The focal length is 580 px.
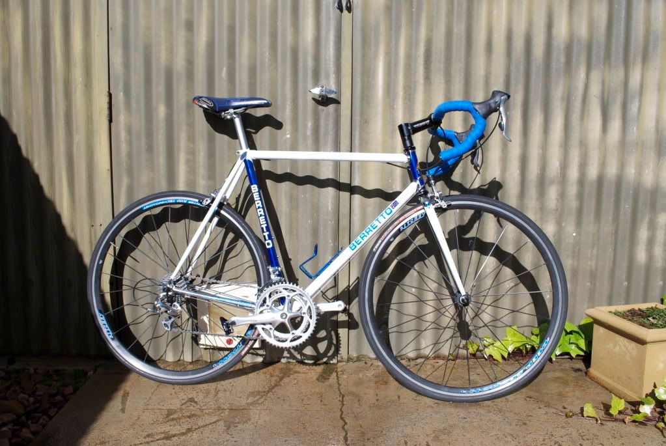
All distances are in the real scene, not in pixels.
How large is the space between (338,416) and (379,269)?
3.38 feet

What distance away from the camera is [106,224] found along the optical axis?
148 inches

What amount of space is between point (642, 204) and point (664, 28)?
1.14 meters

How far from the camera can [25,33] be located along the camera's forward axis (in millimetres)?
3646

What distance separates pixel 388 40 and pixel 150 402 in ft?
8.52

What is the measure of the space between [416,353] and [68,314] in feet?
7.66

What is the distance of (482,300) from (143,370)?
2.22 meters

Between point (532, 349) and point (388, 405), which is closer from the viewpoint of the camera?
point (388, 405)

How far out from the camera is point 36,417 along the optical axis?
327cm

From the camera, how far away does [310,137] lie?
3682mm

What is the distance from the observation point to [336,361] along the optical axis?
3.86 metres

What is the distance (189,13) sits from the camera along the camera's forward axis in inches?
142

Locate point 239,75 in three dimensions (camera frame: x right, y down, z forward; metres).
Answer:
(-0.59, -0.92, 3.64)

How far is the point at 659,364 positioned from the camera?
3246 millimetres

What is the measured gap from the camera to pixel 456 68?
3684mm

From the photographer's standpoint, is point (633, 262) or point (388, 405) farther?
point (633, 262)

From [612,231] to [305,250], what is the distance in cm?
205

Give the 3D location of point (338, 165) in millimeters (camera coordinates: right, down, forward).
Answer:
(37, -363, 3689)

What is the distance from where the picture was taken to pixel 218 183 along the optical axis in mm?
3727

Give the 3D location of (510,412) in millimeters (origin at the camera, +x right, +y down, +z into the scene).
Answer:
(988, 1053, 3236)
